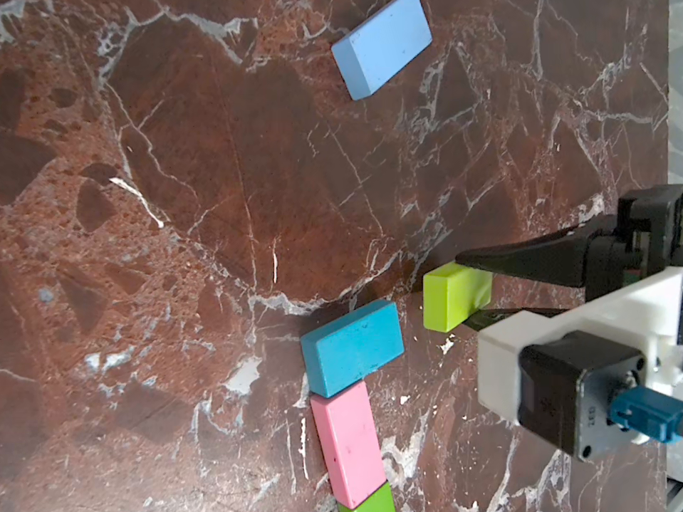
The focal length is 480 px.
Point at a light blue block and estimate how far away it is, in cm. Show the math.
Position in the image: (381, 47)
Edges: (366, 21), (402, 69)
Size in pixels = √((402 − 366)² + (69 − 21)²) = 60 px
Physical size ≈ 3.1 cm
Distance from the camera = focal length × physical size / size in pixels = 480 × 3.1 / 60 = 24.8 cm
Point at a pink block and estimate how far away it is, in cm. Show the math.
Position in the image: (342, 415)
Edges: (338, 395), (364, 500)
Size in pixels = √((364 − 338)² + (500 − 395)²) = 108 px
Physical size ≈ 6.1 cm
Distance from the camera = focal length × physical size / size in pixels = 480 × 6.1 / 108 = 27.1 cm
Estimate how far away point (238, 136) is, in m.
0.224
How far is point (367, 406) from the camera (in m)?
0.261
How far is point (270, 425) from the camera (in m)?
0.243
